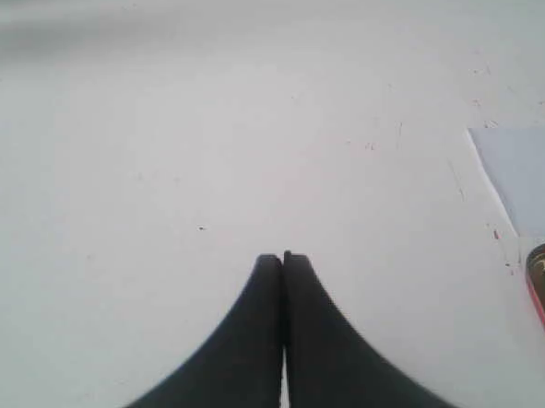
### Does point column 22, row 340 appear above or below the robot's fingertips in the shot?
below

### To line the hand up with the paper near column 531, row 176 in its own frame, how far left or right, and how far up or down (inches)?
7 inches to the right, 2 inches down

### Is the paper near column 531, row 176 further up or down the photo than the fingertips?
up

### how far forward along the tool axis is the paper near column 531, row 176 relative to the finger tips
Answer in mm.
194 millimetres

